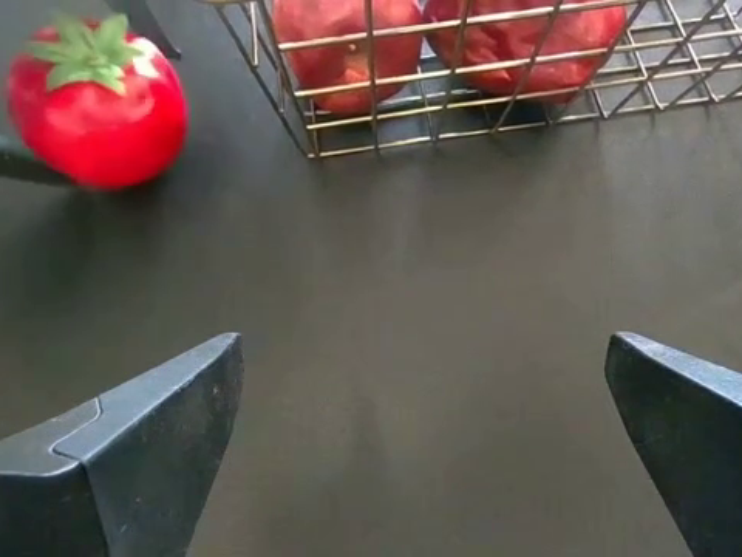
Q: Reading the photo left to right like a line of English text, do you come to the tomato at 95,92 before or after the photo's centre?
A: Before
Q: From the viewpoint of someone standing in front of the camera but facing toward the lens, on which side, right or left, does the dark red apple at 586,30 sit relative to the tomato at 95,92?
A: Left
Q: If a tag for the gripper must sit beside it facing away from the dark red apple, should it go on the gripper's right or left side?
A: Left
